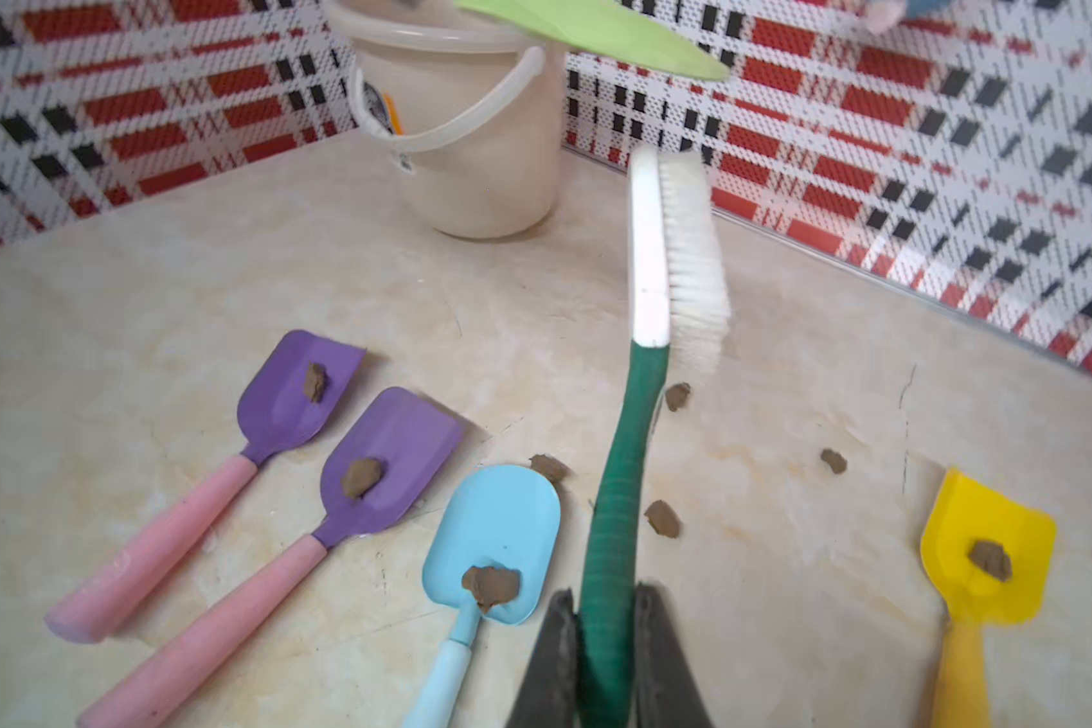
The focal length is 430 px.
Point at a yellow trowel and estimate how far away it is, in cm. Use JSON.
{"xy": [989, 541], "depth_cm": 28.4}
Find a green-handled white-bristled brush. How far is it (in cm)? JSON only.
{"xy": [680, 303], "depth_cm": 12.5}
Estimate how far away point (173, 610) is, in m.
0.239
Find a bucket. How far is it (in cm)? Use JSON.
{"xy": [453, 84], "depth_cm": 33.9}
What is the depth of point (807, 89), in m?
0.475
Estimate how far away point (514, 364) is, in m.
0.368
